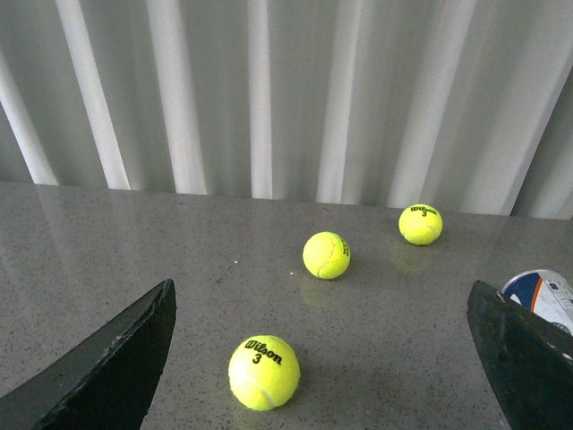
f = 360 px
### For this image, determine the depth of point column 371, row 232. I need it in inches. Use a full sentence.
Relative to the camera, point column 371, row 232 sits at a depth of 25.1 in.

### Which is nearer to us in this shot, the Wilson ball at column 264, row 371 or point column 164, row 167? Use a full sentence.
In the comparison between the Wilson ball at column 264, row 371 and point column 164, row 167, the closer to the camera is the Wilson ball at column 264, row 371.

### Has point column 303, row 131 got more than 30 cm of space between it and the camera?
Yes

